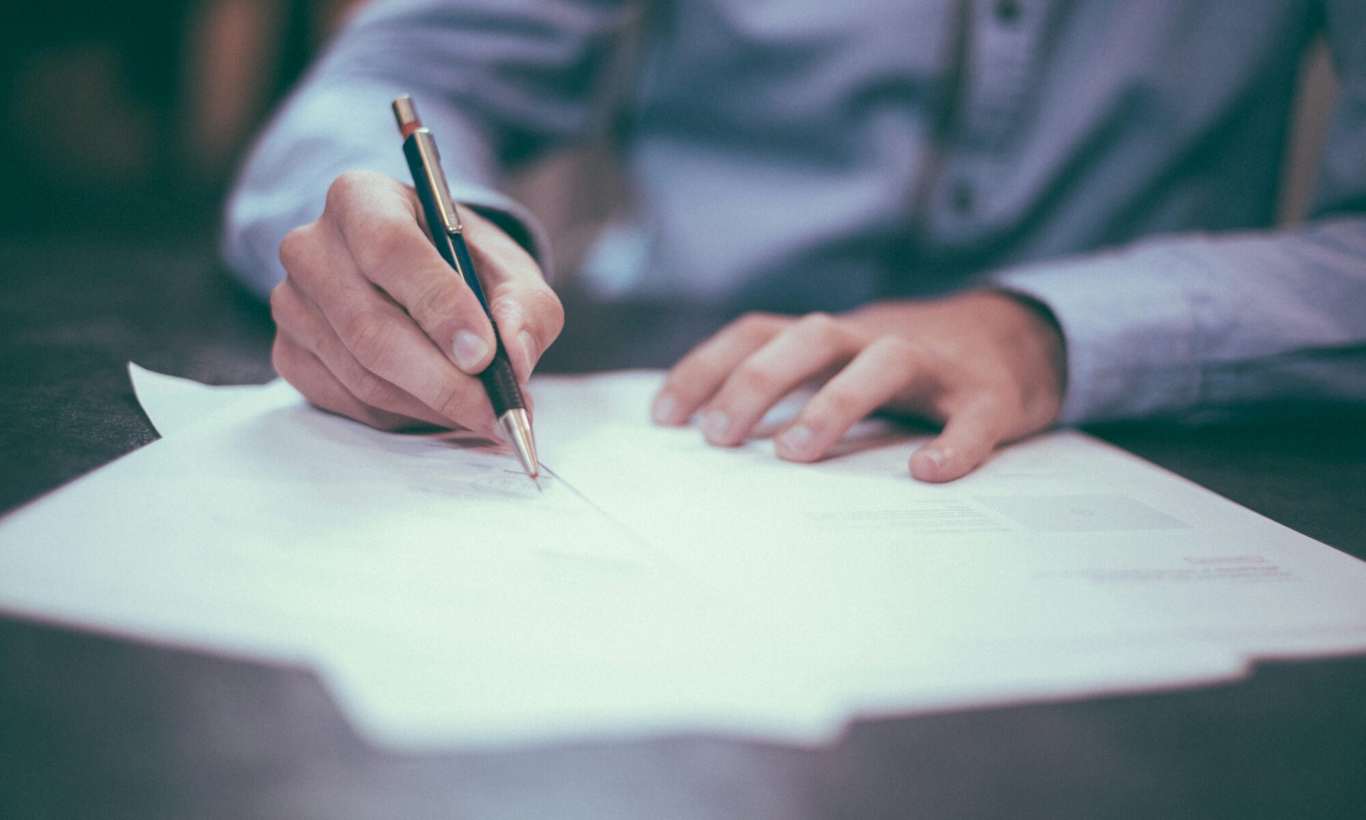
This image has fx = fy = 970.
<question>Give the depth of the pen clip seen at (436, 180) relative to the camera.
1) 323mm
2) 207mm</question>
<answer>1) 323mm</answer>
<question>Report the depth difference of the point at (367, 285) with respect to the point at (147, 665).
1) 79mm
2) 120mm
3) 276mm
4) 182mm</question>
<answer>2) 120mm</answer>
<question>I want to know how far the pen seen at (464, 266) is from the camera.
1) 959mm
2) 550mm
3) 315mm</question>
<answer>3) 315mm</answer>
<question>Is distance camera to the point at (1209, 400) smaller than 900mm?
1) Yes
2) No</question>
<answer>1) Yes</answer>
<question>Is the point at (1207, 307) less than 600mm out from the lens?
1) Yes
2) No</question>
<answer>1) Yes</answer>
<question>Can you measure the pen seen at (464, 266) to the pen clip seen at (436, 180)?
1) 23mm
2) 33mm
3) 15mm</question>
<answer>2) 33mm</answer>
